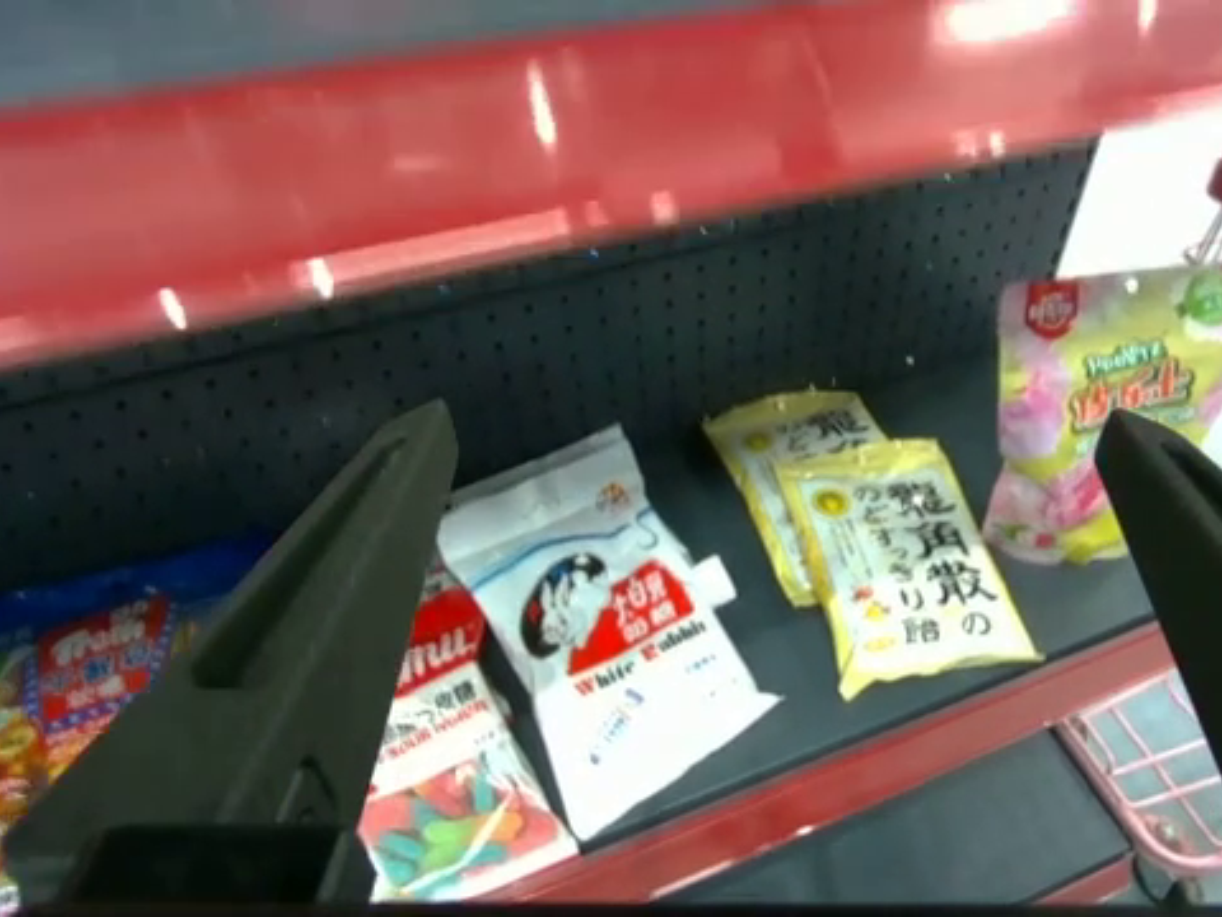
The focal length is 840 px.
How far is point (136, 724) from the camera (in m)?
0.073
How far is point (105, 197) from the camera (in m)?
0.154
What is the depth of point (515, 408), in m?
0.605
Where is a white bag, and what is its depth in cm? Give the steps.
Pixel: (571, 561)
Edge pixels: (517, 669), (691, 568)
Apparent span = √((691 − 517)² + (669 − 568)²) = 201 px
Real span ≈ 12.4 cm
Depth = focal length × real span ÷ apparent span = 840 × 12.4 ÷ 201 = 51.8 cm
